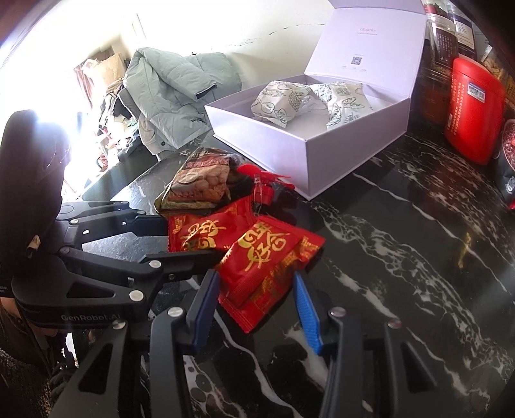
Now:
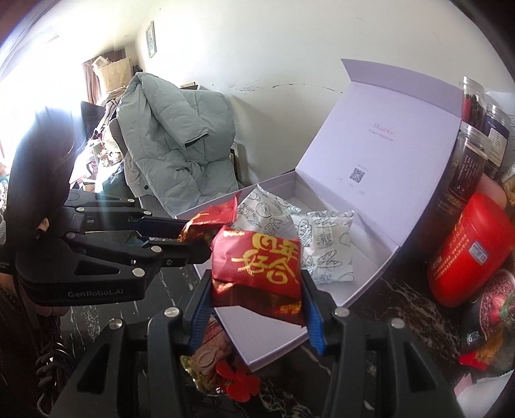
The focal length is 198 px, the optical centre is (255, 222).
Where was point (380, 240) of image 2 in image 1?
[390, 98]
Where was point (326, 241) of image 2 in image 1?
[345, 92]
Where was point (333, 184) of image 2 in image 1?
[339, 72]
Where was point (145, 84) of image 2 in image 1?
[147, 55]
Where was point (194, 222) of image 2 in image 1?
moved
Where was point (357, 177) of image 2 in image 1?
[357, 61]
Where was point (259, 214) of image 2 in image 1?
[281, 89]
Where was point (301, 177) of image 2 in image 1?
[310, 77]
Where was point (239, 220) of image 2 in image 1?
[264, 98]
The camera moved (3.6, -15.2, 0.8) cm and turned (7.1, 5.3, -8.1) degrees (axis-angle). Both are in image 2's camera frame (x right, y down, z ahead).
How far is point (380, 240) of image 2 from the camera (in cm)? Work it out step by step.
In image 1: (390, 98)
Lens distortion: too large to triangulate
Depth by eye ≈ 23.0 cm
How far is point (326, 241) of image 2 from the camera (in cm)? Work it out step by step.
In image 1: (345, 92)
Lens distortion: too large to triangulate
Depth by eye ≈ 22.4 cm
